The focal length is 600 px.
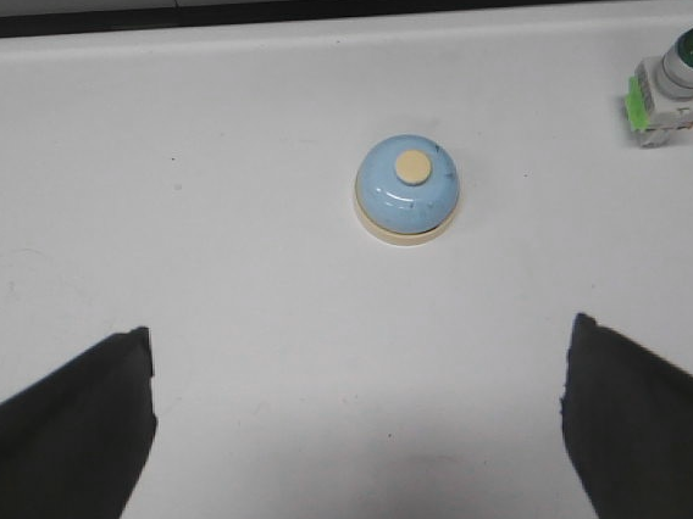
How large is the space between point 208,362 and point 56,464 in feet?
0.866

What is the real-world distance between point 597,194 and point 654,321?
0.081 meters

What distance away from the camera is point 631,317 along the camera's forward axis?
13.31 inches

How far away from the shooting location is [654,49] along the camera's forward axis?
390 mm

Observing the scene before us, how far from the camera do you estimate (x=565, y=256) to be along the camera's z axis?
350 mm

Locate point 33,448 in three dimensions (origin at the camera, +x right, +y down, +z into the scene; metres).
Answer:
(-0.036, 0.022, 0.071)

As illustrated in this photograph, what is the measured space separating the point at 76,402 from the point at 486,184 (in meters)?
0.317

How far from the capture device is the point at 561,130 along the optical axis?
375 millimetres

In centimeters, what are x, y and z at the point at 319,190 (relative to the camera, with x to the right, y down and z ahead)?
(-1.7, -4.2, 36.5)

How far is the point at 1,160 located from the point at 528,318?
330 millimetres

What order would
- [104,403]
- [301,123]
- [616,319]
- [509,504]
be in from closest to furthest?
[104,403] < [509,504] < [616,319] < [301,123]

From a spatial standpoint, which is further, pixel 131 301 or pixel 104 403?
pixel 131 301

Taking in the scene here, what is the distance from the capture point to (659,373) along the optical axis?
8.1 centimetres

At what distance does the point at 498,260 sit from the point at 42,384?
0.982 feet

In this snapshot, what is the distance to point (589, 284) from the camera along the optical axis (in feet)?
1.130

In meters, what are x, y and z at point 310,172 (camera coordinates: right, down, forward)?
(-0.022, -0.054, 0.368)

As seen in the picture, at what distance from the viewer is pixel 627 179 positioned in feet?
1.192

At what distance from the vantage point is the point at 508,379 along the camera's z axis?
329 mm

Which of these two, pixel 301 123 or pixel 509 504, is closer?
pixel 509 504

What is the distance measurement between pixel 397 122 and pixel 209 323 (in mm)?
170

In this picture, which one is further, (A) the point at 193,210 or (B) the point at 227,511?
(A) the point at 193,210

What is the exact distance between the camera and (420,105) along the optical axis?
0.383 m

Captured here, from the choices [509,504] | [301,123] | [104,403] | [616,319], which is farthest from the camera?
[301,123]
